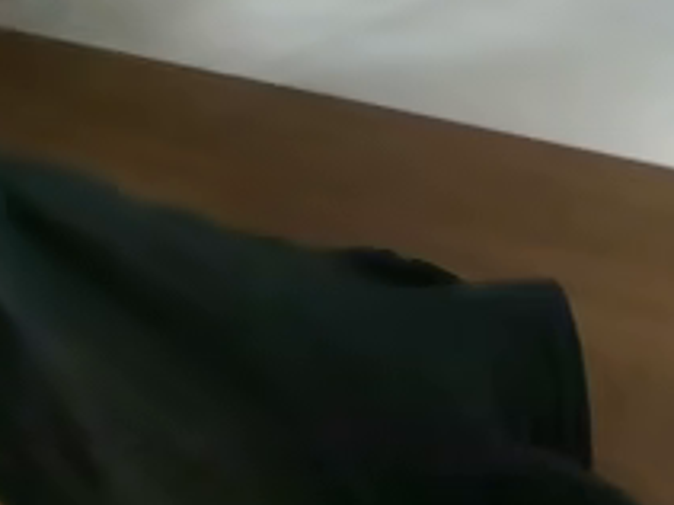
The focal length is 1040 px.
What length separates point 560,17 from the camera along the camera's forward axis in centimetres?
61.9

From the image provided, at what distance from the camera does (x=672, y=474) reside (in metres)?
0.550

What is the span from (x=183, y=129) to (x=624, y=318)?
0.389 m

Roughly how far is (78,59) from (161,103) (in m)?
0.120

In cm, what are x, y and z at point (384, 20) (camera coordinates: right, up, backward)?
(3.4, 16.0, -70.7)

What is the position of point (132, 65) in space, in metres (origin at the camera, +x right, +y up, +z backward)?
(-0.174, 0.162, -0.900)

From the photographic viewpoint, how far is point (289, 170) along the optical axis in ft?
2.528

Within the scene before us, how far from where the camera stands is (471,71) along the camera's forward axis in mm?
705

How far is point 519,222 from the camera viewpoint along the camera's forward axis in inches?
26.86

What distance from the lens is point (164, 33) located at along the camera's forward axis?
86.1 centimetres

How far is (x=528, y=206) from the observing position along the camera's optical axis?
0.687 m

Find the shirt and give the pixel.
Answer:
(266, 423)

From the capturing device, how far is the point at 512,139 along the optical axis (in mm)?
727
